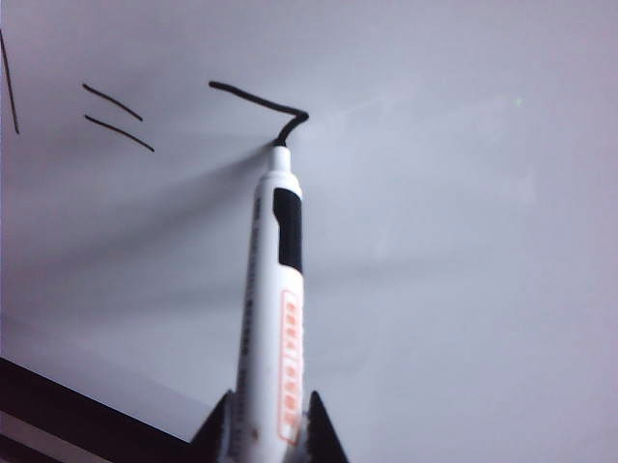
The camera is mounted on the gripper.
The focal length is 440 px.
Query: Camera-wise, the point at x=483, y=338 or the point at x=374, y=165, which is closer?
Result: The point at x=374, y=165
Query: Depth of the point at x=193, y=132 from the viewer, in inches?
Result: About 6.5 inches
Query: how far away is the point at x=395, y=379 from the point at x=531, y=303
(in inches)
Result: About 3.4 inches
